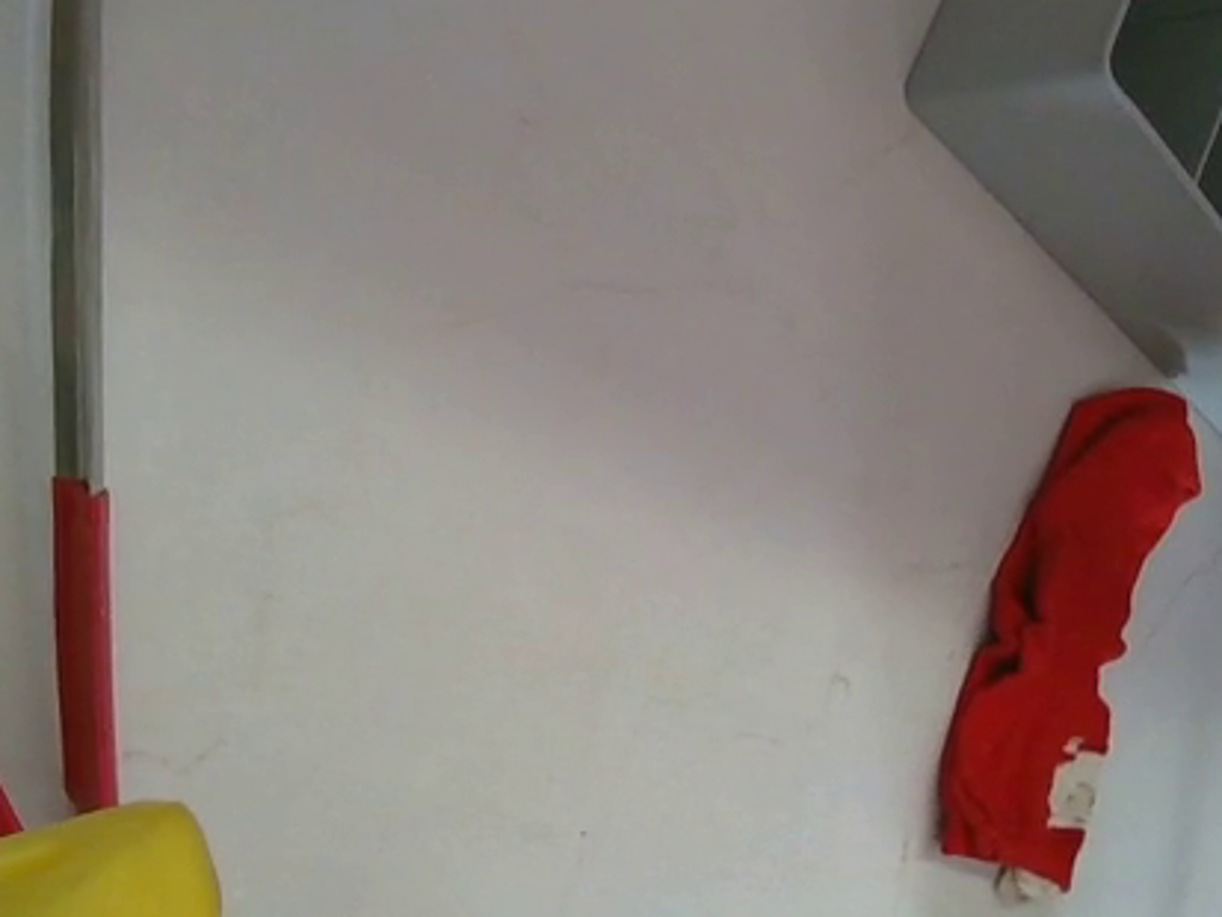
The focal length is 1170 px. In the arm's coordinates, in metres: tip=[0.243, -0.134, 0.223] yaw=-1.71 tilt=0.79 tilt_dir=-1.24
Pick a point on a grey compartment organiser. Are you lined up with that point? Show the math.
Grey compartment organiser: at (1190, 60)
Going straight down, the gripper lands at: (118, 513)
Gap right in the image ≈ 0.318 m
Gap up in the image ≈ 0.118 m
Image right, in the arm's axes = (cos(yaw), sin(yaw)) = (cos(-1.71), sin(-1.71)) = (-0.139, -0.990)
Image up, in the arm's axes = (-sin(yaw), cos(yaw)) = (0.990, -0.139)
Move = gap right × image right + gap up × image up = 0.318 × (-0.139, -0.990) + 0.118 × (0.990, -0.139) = (0.073, -0.331) m
Goal = tip + move = (0.243, -0.134) + (0.073, -0.331) = (0.316, -0.465) m
Length of the move = √(0.073² + (-0.331)²) = 0.339 m
Lined up (within 0.02 m)? 0.339 ≥ 0.02, so no
